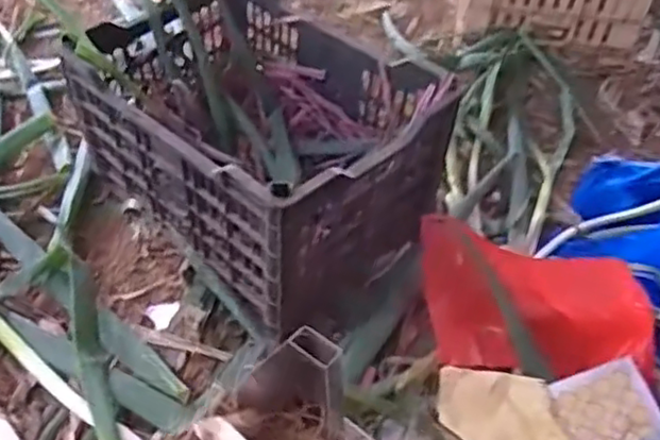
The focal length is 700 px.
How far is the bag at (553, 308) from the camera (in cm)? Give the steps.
Edge pixels: (423, 288), (654, 314)
True size: about 29.2 cm
Apparent size = sqrt((654 - 423)^2 + (314 - 288)^2) = 232 px
Depth = focal length * true size / apparent size = 700 * 29.2 / 232 = 88.1 cm
